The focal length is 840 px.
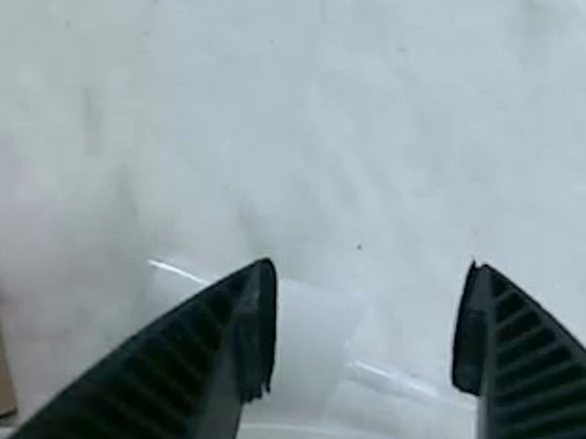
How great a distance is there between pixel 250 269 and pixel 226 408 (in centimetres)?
2.8

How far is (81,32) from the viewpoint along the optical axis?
0.621 feet

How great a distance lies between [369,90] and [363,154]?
0.047 feet

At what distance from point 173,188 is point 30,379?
50 millimetres

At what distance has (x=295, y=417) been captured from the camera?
17.6cm

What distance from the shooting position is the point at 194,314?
12.5 cm

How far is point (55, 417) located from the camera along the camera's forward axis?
10.1cm

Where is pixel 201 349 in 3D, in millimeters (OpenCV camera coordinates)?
(-13, 18, 118)

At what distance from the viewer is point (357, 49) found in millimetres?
185

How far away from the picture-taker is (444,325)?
176 mm

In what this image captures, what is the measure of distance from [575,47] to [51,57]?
11.5cm

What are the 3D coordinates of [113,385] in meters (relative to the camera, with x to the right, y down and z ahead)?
(-0.022, 0.021, 0.108)

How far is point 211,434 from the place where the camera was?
11.0cm

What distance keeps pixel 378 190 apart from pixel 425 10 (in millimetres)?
42

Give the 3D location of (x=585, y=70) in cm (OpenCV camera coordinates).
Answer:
(6.3, -3.2, 18.1)

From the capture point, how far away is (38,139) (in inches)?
7.37

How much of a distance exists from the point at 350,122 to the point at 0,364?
0.09 metres

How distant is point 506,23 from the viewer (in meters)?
0.18
